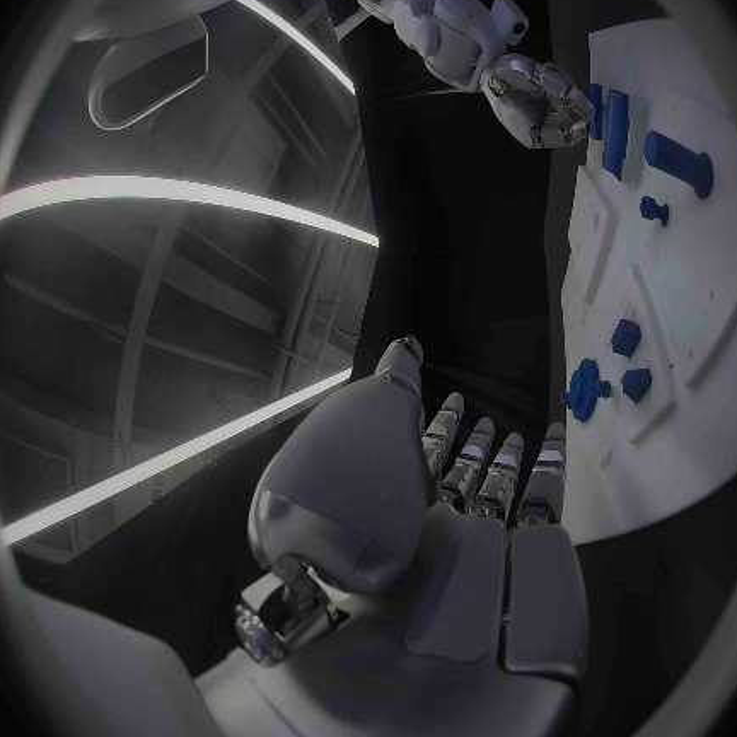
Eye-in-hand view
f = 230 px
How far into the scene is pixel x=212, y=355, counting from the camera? The camera is 2001 mm from pixel x=212, y=355.
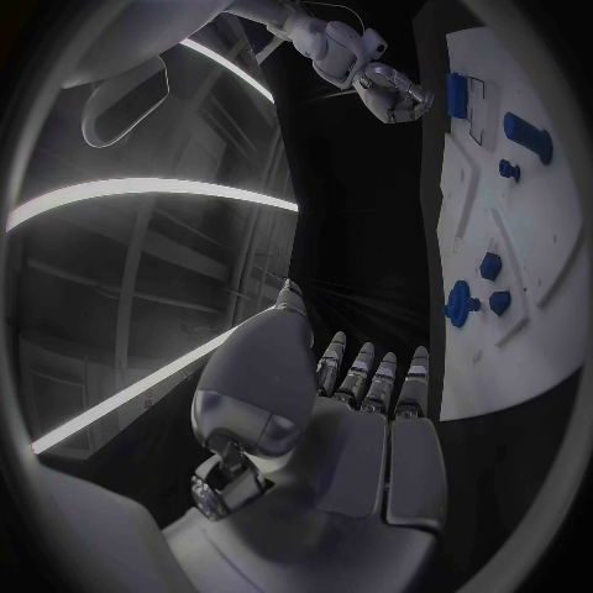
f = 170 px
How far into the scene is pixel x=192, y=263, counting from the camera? The camera is 1917 mm from pixel x=192, y=263.
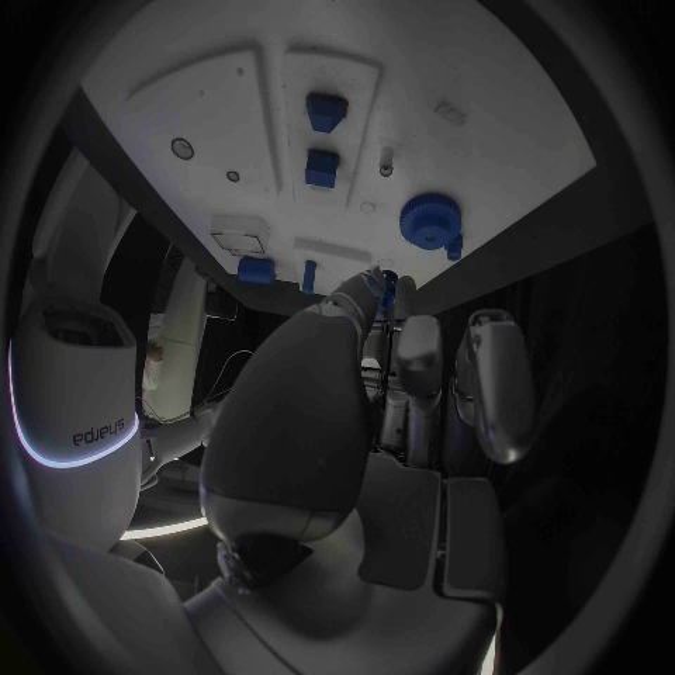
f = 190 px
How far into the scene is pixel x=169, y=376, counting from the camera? The camera is 1271 mm from pixel x=169, y=376.
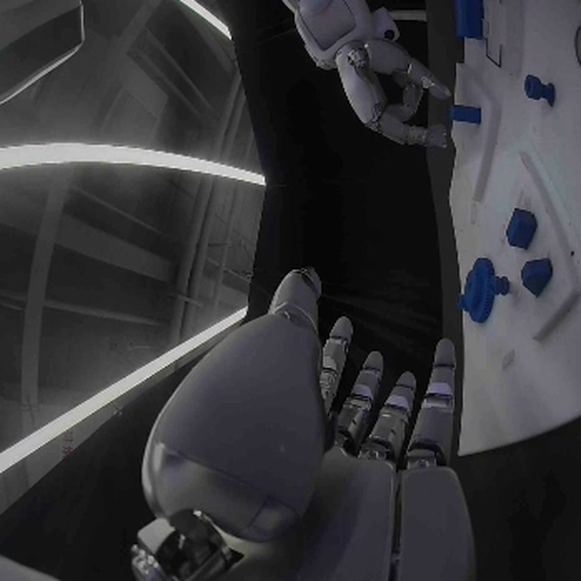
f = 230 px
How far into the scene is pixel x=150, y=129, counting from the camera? The camera is 1902 mm from pixel x=150, y=129.
